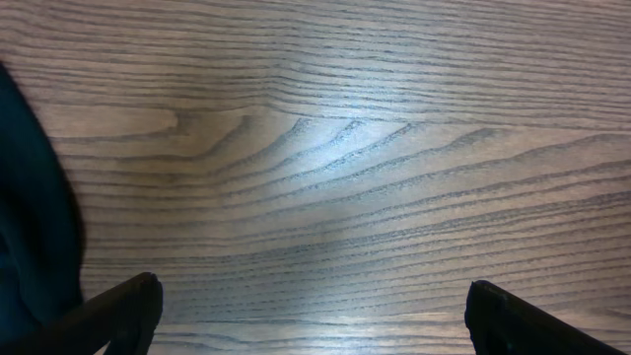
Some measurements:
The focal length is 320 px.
how far do I still have to push forward to be even with the black garment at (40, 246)
A rough figure will do.
2 inches.
How far to the left or right of where the gripper is pointing is the black garment? A rough figure will do.
Left 5 inches.
